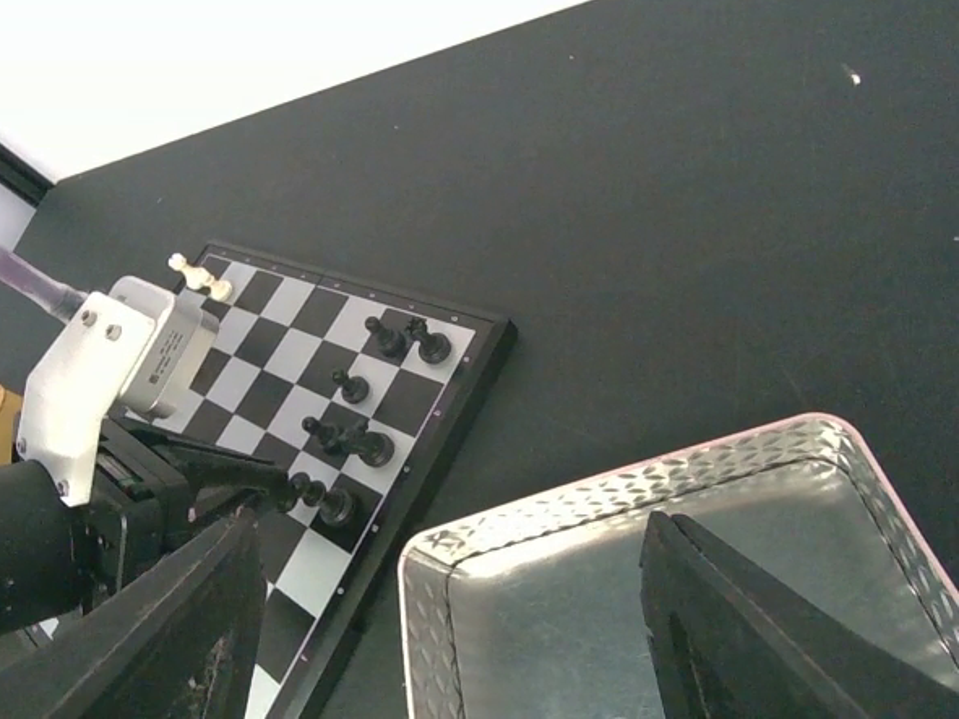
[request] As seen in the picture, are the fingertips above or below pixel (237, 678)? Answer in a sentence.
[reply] The fingertips appear above pixel (237, 678) in the picture.
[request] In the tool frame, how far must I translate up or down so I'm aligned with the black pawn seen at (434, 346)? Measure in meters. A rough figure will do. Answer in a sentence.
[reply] The up/down offset of the black pawn seen at (434, 346) from the tool axis, in the tool frame, is 0.08m down.
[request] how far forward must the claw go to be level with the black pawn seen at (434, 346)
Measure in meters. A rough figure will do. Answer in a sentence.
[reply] The axial distance from the jaws to the black pawn seen at (434, 346) is 0.22m.
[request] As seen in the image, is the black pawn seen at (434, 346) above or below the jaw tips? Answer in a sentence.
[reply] In the image, the black pawn seen at (434, 346) is above the jaw tips.
